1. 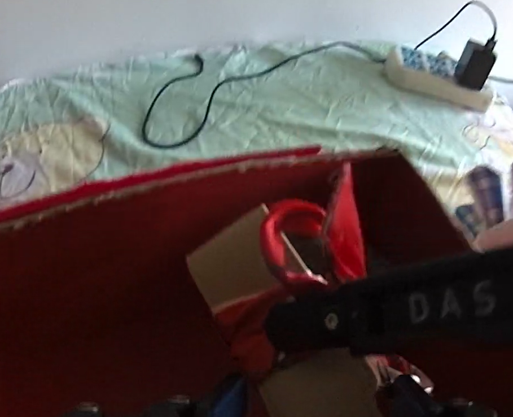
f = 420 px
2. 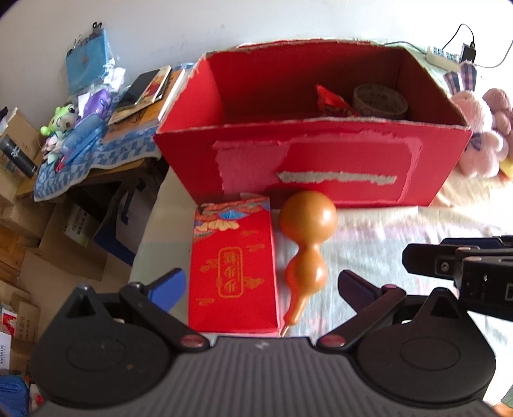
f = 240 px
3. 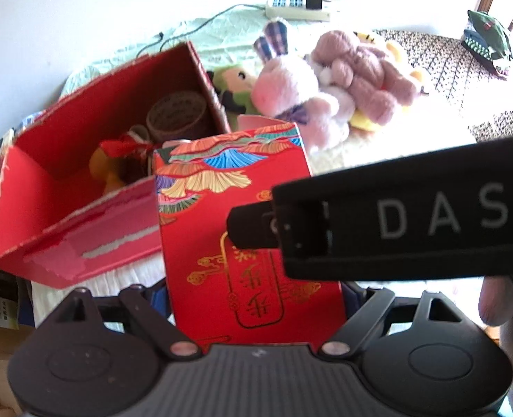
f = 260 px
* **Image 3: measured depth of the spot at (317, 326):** 105 mm
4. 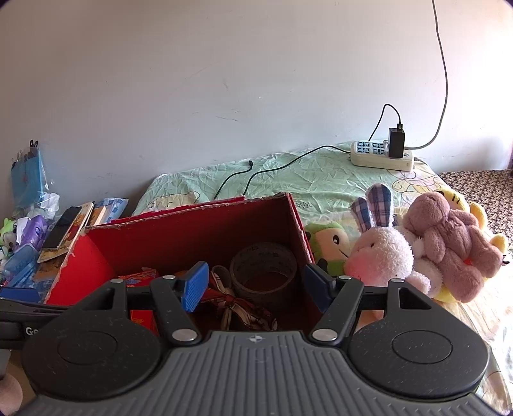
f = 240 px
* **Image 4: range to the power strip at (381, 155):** 521 mm
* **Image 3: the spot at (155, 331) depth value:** 66 mm
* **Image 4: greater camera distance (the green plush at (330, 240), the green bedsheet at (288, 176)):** the green bedsheet
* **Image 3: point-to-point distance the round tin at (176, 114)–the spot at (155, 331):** 366 mm
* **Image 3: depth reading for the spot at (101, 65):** 548 mm
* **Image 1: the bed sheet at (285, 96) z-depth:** 510 mm
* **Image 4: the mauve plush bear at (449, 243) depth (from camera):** 210 mm
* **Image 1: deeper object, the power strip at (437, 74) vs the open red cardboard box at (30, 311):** the power strip
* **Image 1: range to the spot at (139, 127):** 447 mm
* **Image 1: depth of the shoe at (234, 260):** 154 mm
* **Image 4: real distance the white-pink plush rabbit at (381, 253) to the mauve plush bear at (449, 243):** 104 mm
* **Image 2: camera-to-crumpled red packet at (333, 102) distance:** 260 mm
